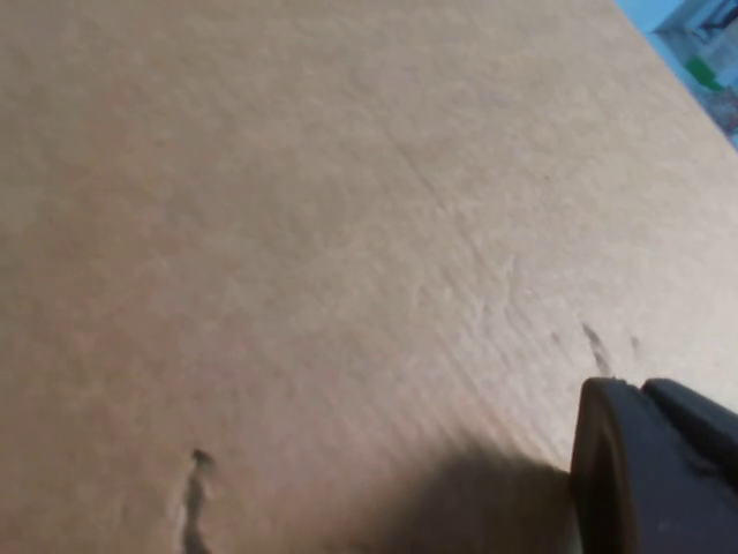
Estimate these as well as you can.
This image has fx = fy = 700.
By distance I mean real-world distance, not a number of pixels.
Measure the straight-line distance from the spot at (614, 439) to the spot at (336, 150). Tell me briefly.
Around 0.068 meters, point to point.
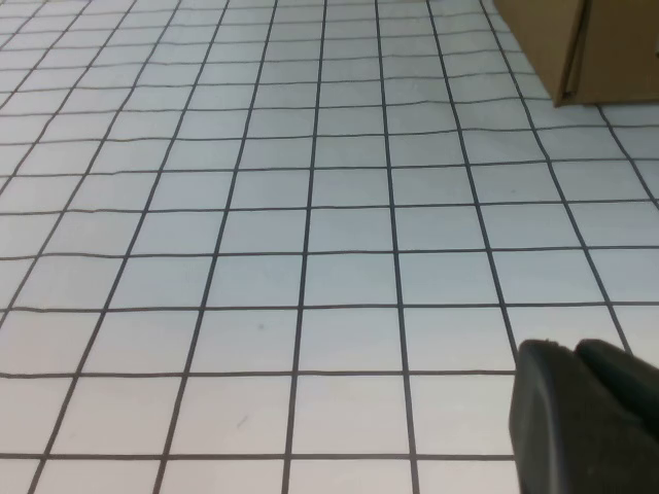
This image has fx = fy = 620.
Measure the straight-line distance from the spot at (216, 188) to the spot at (365, 192). Tell me briefly.
Around 0.087 meters, point to point.
